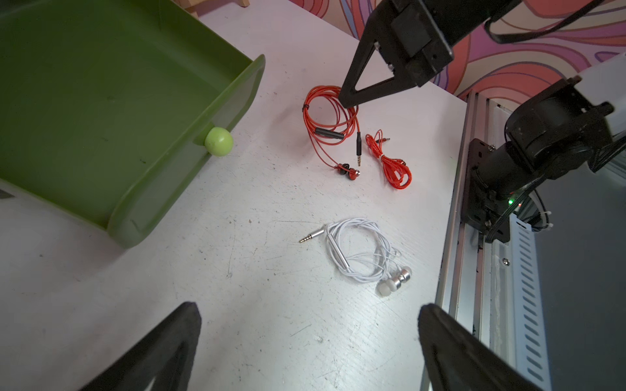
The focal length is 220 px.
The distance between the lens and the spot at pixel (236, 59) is 9 in.
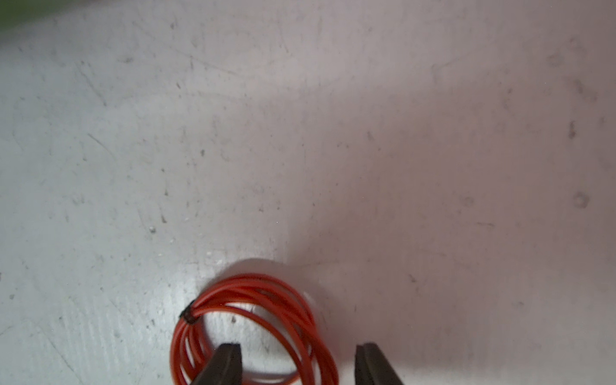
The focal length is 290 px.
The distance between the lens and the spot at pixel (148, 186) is 4 in.
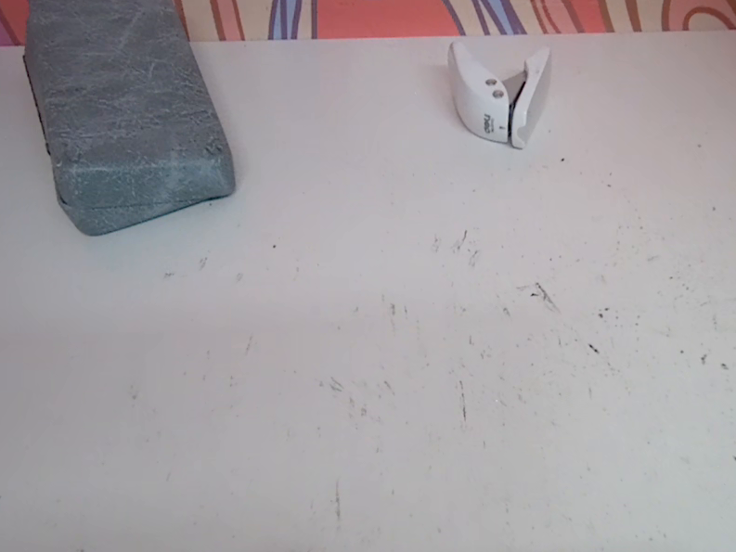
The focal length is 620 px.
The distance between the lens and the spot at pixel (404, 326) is 9 in.
